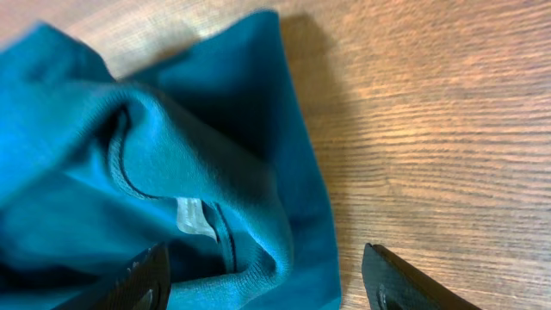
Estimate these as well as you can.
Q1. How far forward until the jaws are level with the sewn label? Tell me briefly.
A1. Close to 4.8 cm.

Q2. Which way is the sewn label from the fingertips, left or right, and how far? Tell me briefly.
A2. Close to 4.3 cm to the left.

